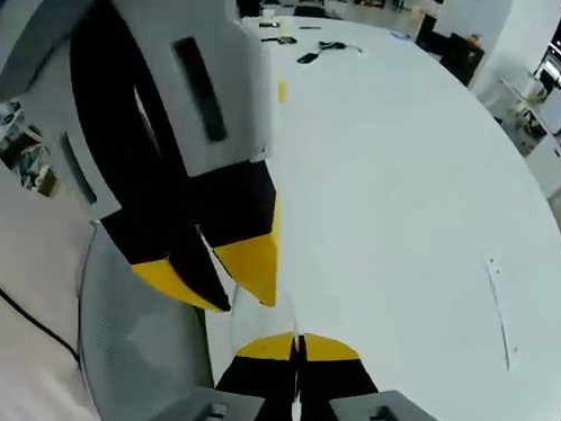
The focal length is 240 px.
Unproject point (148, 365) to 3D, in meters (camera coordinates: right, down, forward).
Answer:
(-0.174, 0.194, 0.221)

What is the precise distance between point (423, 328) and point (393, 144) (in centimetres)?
42.6

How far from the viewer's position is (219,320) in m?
0.324

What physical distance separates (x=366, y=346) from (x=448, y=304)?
183mm

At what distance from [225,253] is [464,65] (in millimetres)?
2751

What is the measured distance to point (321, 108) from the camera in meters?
0.584

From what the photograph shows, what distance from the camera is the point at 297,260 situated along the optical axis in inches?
14.84

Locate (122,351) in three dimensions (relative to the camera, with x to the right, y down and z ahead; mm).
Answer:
(-195, 166, 201)

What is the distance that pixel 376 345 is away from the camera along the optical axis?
0.305m

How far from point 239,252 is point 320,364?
0.166 feet

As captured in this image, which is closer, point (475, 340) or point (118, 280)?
point (118, 280)

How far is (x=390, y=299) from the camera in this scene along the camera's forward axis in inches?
13.47

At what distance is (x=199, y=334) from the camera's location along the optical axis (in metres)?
0.325

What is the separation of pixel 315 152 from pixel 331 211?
14.7cm

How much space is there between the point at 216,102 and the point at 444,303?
0.464m

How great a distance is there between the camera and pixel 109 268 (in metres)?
0.246

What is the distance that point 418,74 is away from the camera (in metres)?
0.794

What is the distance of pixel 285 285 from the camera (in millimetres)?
356

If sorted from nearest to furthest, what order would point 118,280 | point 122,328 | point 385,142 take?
point 122,328, point 118,280, point 385,142

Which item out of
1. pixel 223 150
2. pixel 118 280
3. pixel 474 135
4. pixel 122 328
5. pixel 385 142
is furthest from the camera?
pixel 474 135

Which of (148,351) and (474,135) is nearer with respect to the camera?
(148,351)

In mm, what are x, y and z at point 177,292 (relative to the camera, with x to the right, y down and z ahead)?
(-38, 30, 78)

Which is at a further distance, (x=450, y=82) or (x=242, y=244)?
(x=450, y=82)
